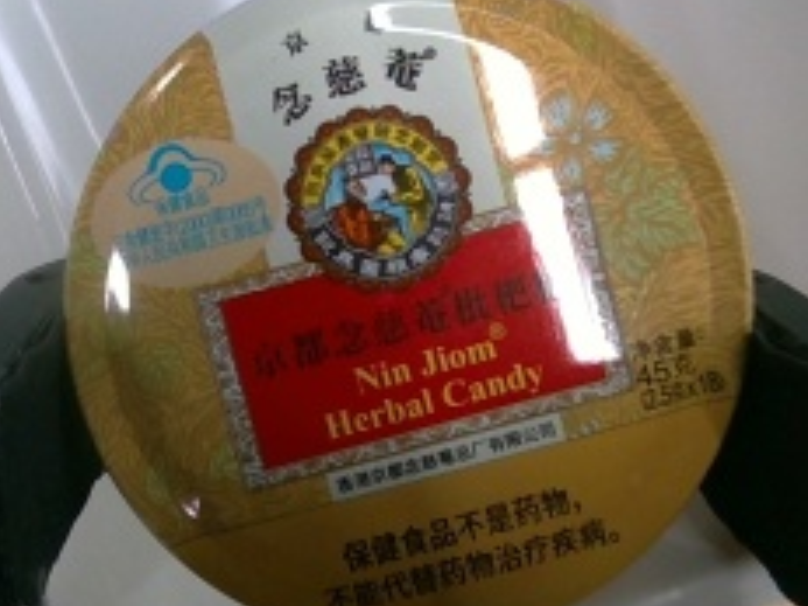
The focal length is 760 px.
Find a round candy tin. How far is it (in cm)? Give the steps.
Position in the image: (410, 285)
Opposite edges: (74, 369), (739, 236)
Apparent size = sqrt((739 - 74)^2 + (369 - 236)^2) = 678 px
True size: about 6.4 cm
Depth = focal length * true size / apparent size = 760 * 6.4 / 678 = 7.2 cm
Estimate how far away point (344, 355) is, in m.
0.071
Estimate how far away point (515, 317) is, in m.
0.071
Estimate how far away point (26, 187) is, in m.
0.196
